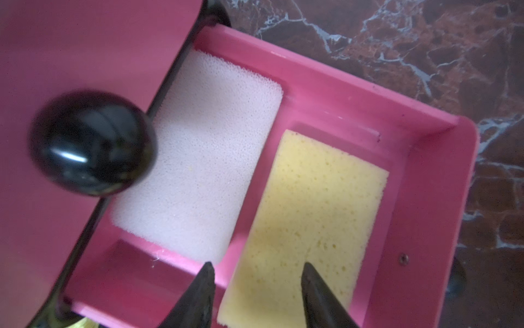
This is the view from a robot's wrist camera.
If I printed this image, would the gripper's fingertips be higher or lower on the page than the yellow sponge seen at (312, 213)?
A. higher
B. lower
B. lower
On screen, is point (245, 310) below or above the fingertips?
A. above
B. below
B. below
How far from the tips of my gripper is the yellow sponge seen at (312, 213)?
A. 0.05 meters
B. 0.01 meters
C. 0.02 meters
A. 0.05 meters
